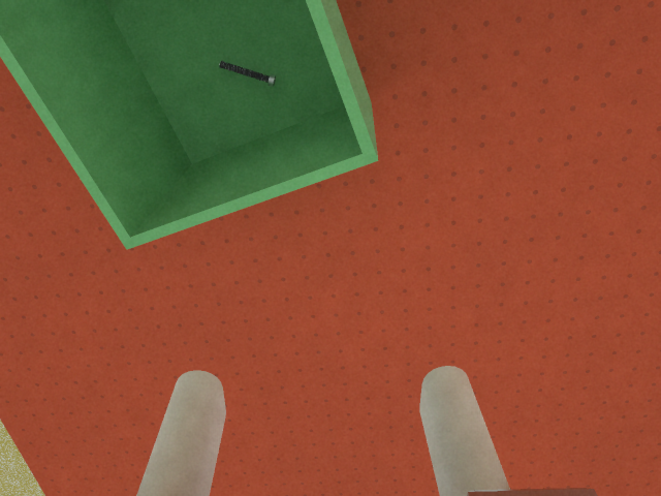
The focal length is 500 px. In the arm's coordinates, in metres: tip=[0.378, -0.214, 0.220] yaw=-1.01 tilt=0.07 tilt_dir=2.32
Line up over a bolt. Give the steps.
Bolt: pixel (249, 72)
Spot straight below the gripper: (339, 180)
Offset right in the image: about -0.035 m
Offset up in the image: about 0.047 m
Image right, in the arm's axes = (cos(yaw), sin(yaw)) = (cos(-1.01), sin(-1.01)) = (0.532, -0.847)
Image up, in the arm's axes = (-sin(yaw), cos(yaw)) = (0.847, 0.532)
Move = offset right * image right + offset up * image up = -0.035 * (0.532, -0.847) + 0.047 * (0.847, 0.532) = (0.021, 0.055) m
Goal = tip + move = (0.378, -0.214) + (0.021, 0.055) = (0.399, -0.159) m
Distance to move = sqrt(0.021^2 + 0.055^2) = 0.059 m
Already lined up (within 0.02 m)? 0.059 >= 0.02, so no
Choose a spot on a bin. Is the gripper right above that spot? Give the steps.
Bin: pixel (187, 111)
Spot straight below the gripper: (339, 180)
Offset right in the image: about -0.064 m
Offset up in the image: about 0.030 m
Image right, in the arm's axes = (cos(yaw), sin(yaw)) = (cos(-1.01), sin(-1.01)) = (0.532, -0.847)
Image up, in the arm's axes = (-sin(yaw), cos(yaw)) = (0.847, 0.532)
Move = offset right * image right + offset up * image up = -0.064 * (0.532, -0.847) + 0.030 * (0.847, 0.532) = (-0.009, 0.070) m
Goal = tip + move = (0.378, -0.214) + (-0.009, 0.070) = (0.369, -0.144) m
Distance to move = sqrt((-0.009)^2 + 0.070^2) = 0.071 m
Lined up (within 0.02 m)? 0.071 >= 0.02, so no
